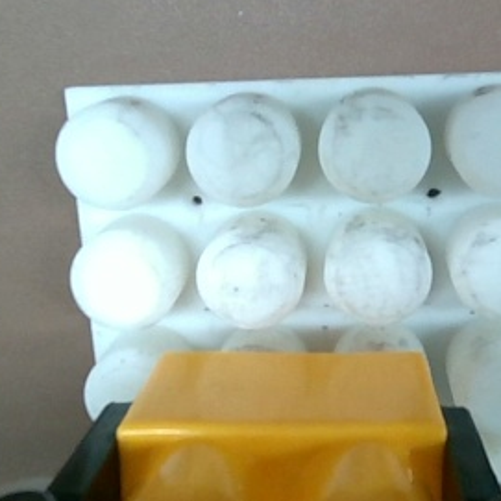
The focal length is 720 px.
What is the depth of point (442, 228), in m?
0.191
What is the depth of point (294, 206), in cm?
19.0
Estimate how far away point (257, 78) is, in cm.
18.9
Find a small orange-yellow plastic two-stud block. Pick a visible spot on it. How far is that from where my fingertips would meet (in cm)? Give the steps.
Where the fingertips would meet: at (288, 437), depth ≈ 16.4 cm
Small orange-yellow plastic two-stud block: at (272, 463), depth ≈ 13.3 cm
Forward = object depth - fingertip depth = 13.3 - 16.4 = -3.1 cm
Right of the fingertips ≈ -0.1 cm
Down from the fingertips ≈ -0.7 cm
Total distance = sqrt(forward^2 + right^2 + down^2) = sqrt((-3.1)^2 + (-0.1)^2 + (-0.7)^2) = 3.2 cm
